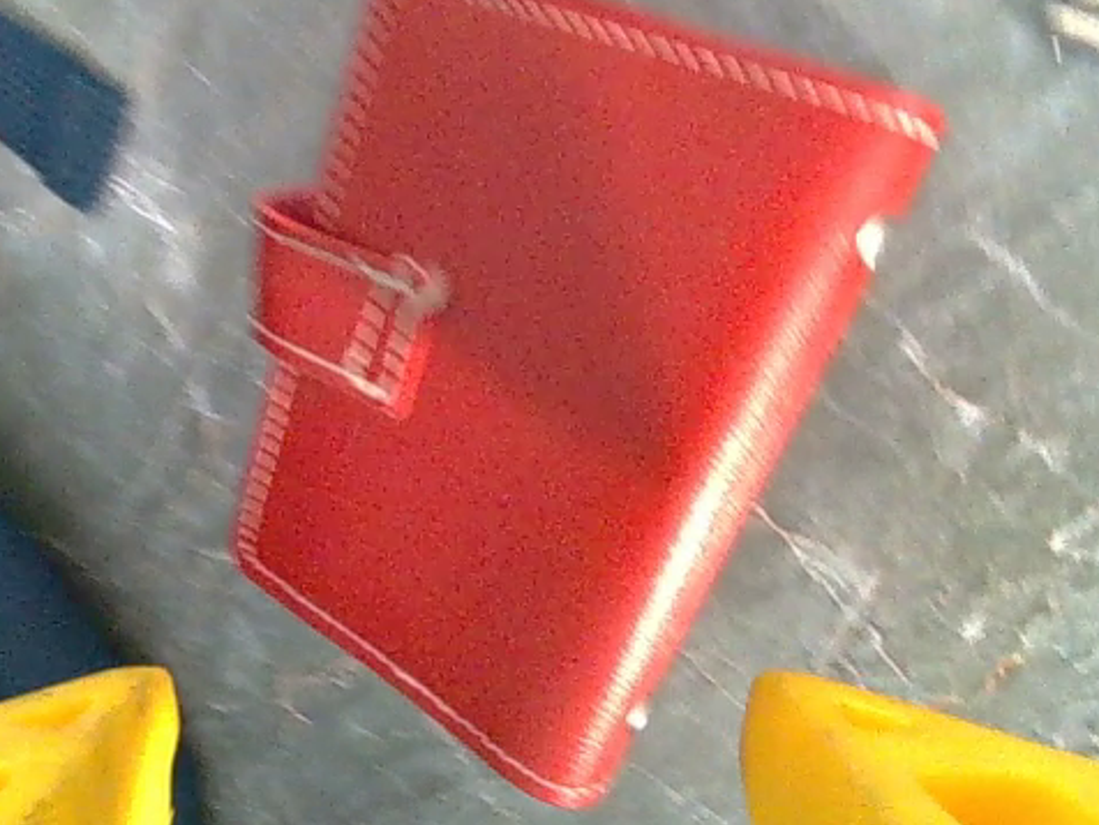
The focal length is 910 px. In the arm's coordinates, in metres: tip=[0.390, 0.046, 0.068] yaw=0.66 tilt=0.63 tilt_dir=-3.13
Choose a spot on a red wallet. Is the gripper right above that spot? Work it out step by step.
Red wallet: pixel (566, 359)
Going straight down, the gripper lands at: (584, 616)
Offset right in the image ≈ -0.002 m
Offset up in the image ≈ 0.035 m
Image right, in the arm's axes = (cos(yaw), sin(yaw)) = (cos(0.66), sin(0.66)) = (0.790, 0.613)
Image up, in the arm's axes = (-sin(yaw), cos(yaw)) = (-0.613, 0.790)
Move = offset right · image right + offset up · image up = -0.002 · (0.790, 0.613) + 0.035 · (-0.613, 0.790) = (-0.023, 0.026) m
Goal = tip + move = (0.390, 0.046) + (-0.023, 0.026) = (0.367, 0.072) m
Length of the move = √((-0.023)² + 0.026²) = 0.035 m
Lined up (within 0.02 m)? 0.035 ≥ 0.02, so no
